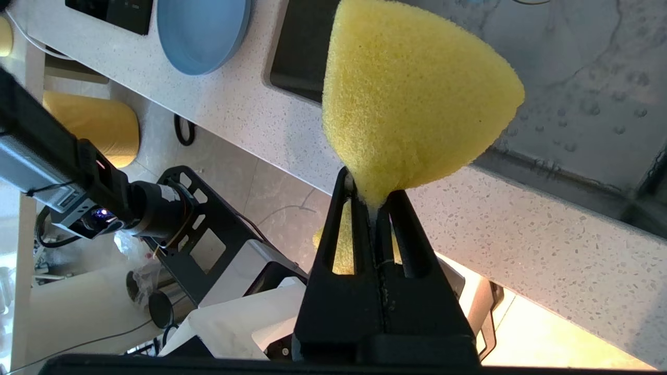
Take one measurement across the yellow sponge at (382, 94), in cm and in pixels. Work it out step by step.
Actual size: about 4.8 cm
Endpoints: (324, 130), (477, 38)
Apparent size = sqrt((477 - 324)^2 + (130 - 38)^2) = 179 px
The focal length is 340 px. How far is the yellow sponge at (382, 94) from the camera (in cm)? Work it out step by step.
Distance from the camera = focal length * actual size / apparent size = 340 * 4.8 / 179 = 9.1 cm
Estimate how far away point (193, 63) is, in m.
0.521
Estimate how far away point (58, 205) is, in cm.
40.0
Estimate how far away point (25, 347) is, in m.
1.209
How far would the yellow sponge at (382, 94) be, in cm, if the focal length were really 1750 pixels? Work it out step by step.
Distance from the camera = focal length * actual size / apparent size = 1750 * 4.8 / 179 = 46.9 cm
